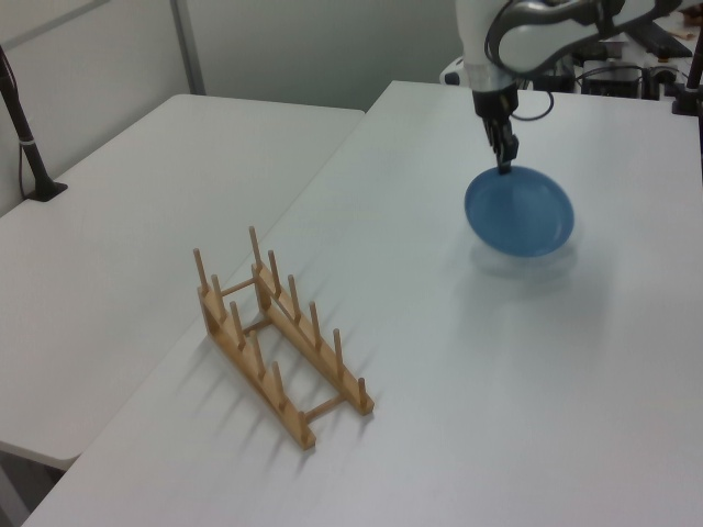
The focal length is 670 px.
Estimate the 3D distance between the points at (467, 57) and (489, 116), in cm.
11.0
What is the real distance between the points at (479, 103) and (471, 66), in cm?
7.3
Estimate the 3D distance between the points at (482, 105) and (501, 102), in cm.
3.2
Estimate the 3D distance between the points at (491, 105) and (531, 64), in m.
0.173
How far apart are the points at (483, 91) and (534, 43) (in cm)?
20.8
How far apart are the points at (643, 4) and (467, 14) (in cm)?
26.4
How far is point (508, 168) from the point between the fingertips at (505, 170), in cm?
1.9
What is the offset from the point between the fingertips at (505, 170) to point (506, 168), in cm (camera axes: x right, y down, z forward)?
-0.2, -0.1, -2.0
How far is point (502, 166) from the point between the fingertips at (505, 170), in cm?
2.1
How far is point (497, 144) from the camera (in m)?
1.192
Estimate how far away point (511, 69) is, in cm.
97.9
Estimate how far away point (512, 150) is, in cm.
116.9
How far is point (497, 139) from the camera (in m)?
1.186
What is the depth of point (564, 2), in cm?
99.1
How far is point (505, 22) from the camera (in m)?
0.953
